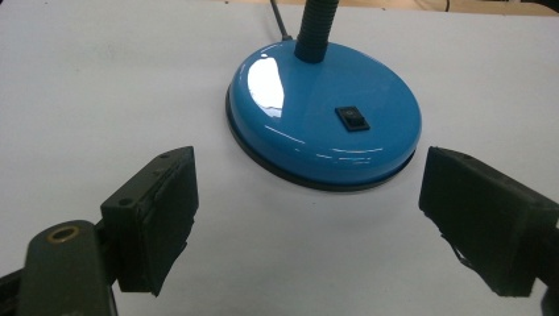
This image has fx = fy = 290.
Operator: Where in the image can you see a small black switch?
Robot: x=352, y=119
Operator: what is distance of the point at x=269, y=73 to the camera
No need to be exact.
Robot: approximately 0.20 m
Operator: Camera-to-point at x=224, y=161 range? No need to be exact.
Robot: approximately 0.18 m
